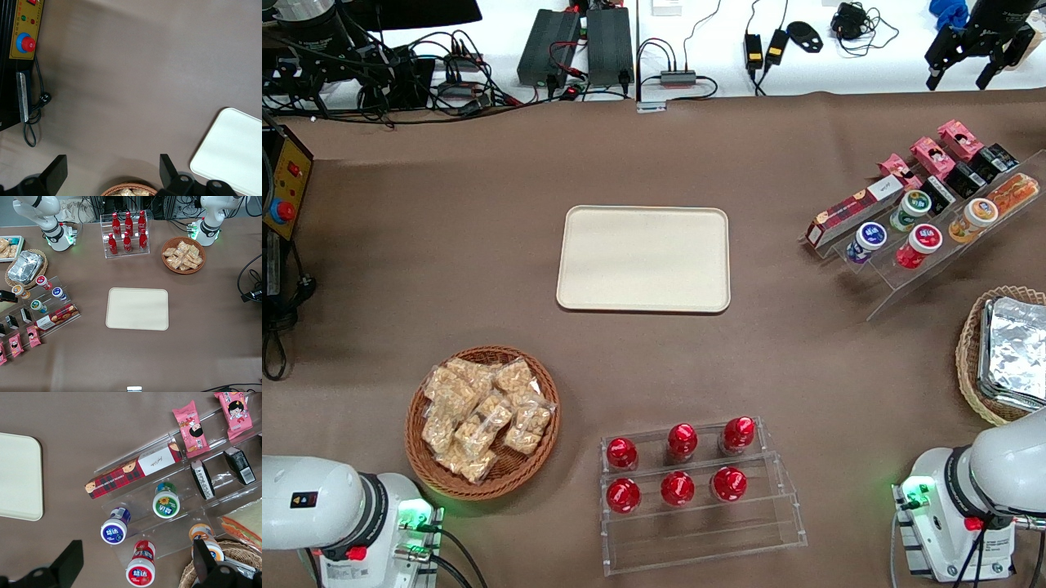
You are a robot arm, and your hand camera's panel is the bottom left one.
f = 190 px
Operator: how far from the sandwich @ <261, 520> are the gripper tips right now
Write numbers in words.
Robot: Twenty-six centimetres.
